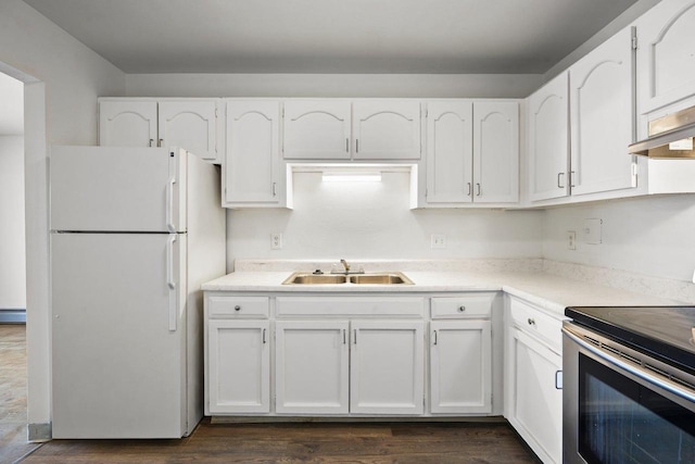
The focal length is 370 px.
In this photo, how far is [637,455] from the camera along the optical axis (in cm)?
104

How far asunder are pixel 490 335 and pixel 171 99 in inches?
102

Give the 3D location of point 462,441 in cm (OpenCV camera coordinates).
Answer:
(65, 119, 207)

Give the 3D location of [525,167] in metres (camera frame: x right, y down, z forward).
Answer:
(1.21, -0.44, 2.49)

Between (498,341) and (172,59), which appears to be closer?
(498,341)

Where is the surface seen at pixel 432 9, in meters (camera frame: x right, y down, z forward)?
(0.47, -1.22, 2.01)

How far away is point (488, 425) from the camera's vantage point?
87.8 inches

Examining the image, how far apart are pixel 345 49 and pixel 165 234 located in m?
1.64

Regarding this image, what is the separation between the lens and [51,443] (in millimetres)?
2049

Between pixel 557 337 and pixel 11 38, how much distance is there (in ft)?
10.0

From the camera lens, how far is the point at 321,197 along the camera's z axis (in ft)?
9.30

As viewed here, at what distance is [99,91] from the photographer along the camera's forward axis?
2561 mm

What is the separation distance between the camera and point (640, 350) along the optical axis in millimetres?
1029

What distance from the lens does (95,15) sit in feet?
6.83

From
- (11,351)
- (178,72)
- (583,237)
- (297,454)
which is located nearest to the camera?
(297,454)

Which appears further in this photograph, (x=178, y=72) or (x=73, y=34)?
(x=178, y=72)

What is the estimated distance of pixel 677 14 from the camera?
1.30 metres

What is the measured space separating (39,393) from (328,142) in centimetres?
229

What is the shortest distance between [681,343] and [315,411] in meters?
1.78

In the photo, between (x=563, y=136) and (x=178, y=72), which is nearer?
(x=563, y=136)

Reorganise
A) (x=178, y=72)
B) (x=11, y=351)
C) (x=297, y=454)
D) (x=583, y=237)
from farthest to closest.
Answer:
(x=11, y=351), (x=178, y=72), (x=583, y=237), (x=297, y=454)

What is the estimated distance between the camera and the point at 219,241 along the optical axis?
266 centimetres

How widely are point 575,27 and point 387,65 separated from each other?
46.3 inches
